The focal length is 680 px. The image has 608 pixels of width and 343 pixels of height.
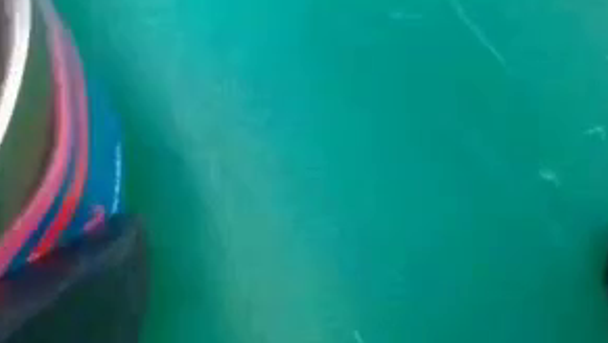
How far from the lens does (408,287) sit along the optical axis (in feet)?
0.357

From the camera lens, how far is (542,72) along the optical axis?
118 millimetres

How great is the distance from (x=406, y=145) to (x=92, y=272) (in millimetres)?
56

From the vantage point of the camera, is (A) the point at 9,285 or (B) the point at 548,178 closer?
(A) the point at 9,285

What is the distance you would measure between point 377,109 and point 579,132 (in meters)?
0.034

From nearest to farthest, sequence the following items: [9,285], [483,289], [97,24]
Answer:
[9,285], [483,289], [97,24]

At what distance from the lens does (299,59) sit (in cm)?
12.5

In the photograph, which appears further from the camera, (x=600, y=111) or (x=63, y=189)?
(x=600, y=111)

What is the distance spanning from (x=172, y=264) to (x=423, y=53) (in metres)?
0.058

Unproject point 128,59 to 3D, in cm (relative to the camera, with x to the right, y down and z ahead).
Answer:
(-3.4, -2.2, 13.0)

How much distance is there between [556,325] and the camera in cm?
10.4

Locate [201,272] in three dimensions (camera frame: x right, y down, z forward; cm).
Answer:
(-1.7, 1.7, 11.4)

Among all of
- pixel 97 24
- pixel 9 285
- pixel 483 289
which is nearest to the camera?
pixel 9 285

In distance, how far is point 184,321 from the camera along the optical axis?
11.2 cm

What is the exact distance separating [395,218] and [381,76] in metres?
0.027

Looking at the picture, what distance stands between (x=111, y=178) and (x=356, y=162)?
4.1 cm

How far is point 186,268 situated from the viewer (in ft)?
0.377

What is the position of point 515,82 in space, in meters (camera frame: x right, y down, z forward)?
(0.037, -0.016, 0.118)

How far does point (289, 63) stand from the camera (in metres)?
0.125

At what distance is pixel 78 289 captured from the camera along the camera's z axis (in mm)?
83

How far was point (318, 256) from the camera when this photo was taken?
11.2 cm

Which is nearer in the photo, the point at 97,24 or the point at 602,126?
the point at 602,126
